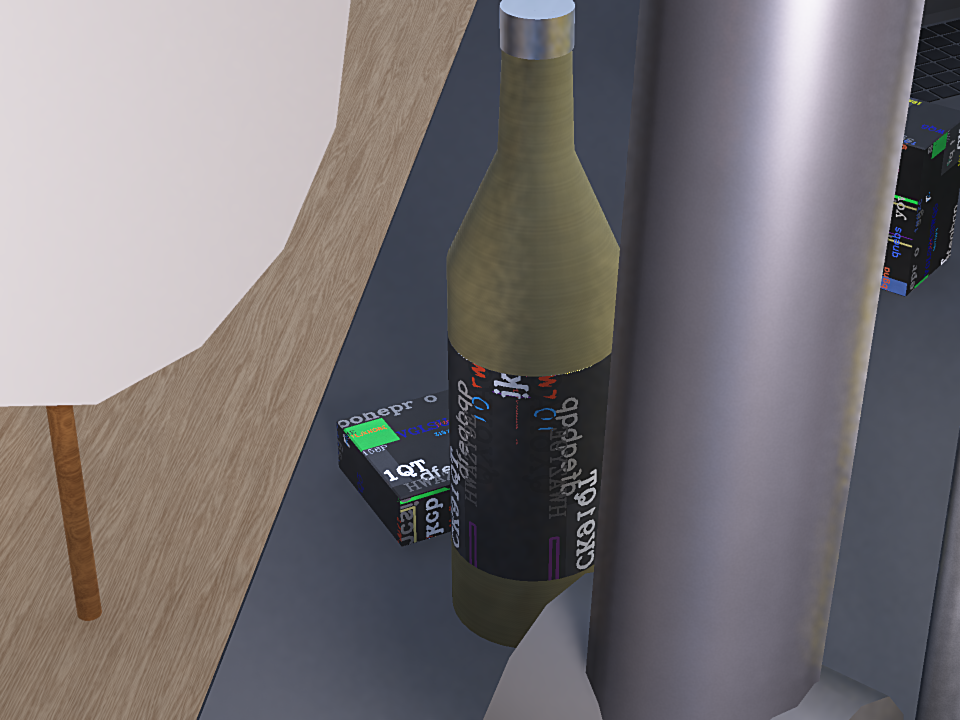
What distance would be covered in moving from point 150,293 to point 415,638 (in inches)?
24.17

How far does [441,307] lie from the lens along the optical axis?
45.44 inches

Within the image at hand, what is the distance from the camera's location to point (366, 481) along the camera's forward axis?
38.44 inches

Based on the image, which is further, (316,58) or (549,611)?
(549,611)

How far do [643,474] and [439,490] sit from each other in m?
0.391

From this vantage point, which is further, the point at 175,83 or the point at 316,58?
the point at 316,58

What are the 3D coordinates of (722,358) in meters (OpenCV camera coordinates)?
(0.067, 0.000, 0.531)

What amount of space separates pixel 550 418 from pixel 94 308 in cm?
54.0

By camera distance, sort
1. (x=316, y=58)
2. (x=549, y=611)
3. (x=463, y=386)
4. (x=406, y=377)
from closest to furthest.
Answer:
(x=316, y=58) → (x=549, y=611) → (x=463, y=386) → (x=406, y=377)

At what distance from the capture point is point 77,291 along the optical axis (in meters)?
0.284

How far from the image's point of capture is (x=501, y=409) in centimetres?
82.0

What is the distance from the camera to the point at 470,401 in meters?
0.829

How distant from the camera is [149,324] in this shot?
11.77 inches

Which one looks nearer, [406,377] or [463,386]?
[463,386]

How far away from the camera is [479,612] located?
887 millimetres

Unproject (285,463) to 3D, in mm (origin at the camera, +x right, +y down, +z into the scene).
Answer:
(-249, 133, 2446)

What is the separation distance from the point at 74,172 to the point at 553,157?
51.5cm

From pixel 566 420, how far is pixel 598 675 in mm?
223

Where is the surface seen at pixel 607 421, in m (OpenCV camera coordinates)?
(0.039, 0.019, 0.577)

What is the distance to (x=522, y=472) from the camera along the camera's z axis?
2.738ft

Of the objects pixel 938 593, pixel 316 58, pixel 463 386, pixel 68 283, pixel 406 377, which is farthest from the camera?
pixel 406 377

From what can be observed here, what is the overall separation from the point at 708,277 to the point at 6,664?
5.711 feet

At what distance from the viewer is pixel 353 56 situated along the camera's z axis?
11.710ft
